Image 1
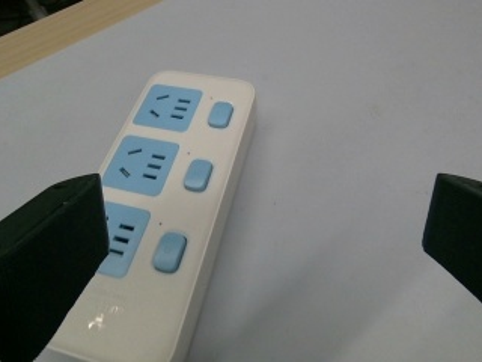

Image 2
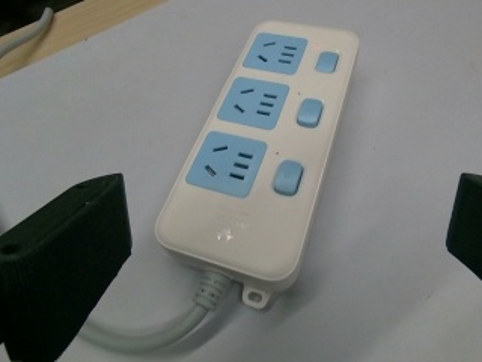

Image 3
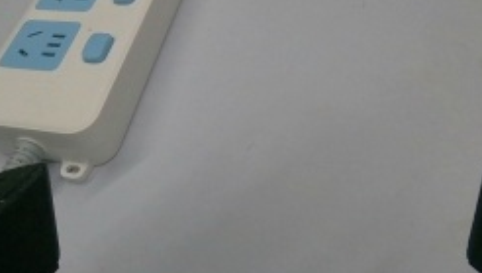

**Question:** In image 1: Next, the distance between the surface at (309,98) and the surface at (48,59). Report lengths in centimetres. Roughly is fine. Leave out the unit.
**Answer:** 22

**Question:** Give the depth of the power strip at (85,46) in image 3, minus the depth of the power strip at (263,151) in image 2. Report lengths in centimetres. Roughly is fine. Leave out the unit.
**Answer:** 4

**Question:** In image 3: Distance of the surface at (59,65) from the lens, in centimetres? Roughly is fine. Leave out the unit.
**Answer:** 21

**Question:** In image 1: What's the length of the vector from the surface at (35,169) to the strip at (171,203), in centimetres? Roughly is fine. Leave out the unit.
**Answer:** 11

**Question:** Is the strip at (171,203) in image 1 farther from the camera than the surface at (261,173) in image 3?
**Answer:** no

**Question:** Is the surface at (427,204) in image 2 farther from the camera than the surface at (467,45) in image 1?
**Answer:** no

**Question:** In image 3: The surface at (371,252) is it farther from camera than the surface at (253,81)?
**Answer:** no

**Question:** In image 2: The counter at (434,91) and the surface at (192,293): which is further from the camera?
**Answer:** counter at (434,91)

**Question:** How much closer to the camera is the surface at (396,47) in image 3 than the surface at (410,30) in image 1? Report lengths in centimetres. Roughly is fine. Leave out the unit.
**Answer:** 4

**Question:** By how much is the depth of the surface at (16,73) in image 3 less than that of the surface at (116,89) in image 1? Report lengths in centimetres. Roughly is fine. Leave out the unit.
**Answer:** 4

